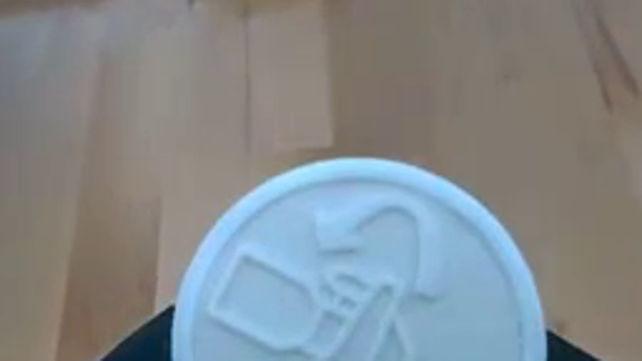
- nearer the camera? the point at [33, 164] or the point at [532, 357]
a: the point at [33, 164]
b: the point at [532, 357]
- b
- In this picture, how far from the camera is the point at [169, 249]?
a: 20.1 cm
b: 40.2 cm
- b
- What's the distance from my viewpoint to the point at [477, 101]?
a: 43.3 cm
b: 21.1 cm
- a
- Of the point at [224, 312] and the point at [53, 164], which one is farther from the camera?
a: the point at [53, 164]
b: the point at [224, 312]
- a
- Give the 3D distance separating the point at [166, 359] and the point at [477, 101].
a: 36.6 cm
b: 56.4 cm
- a
- Looking at this photo, what's the depth of the point at [166, 359]?
a: 8.7 cm
b: 5.9 cm
- a
- Please give distance of the point at [169, 249] from the point at [33, 164].
a: 39.7 cm
b: 25.5 cm
c: 16.4 cm
d: 10.5 cm
- d
- need distance the point at [532, 357] to the point at [53, 164]
a: 64.1 cm
b: 25.2 cm
c: 15.8 cm
d: 40.2 cm
- d
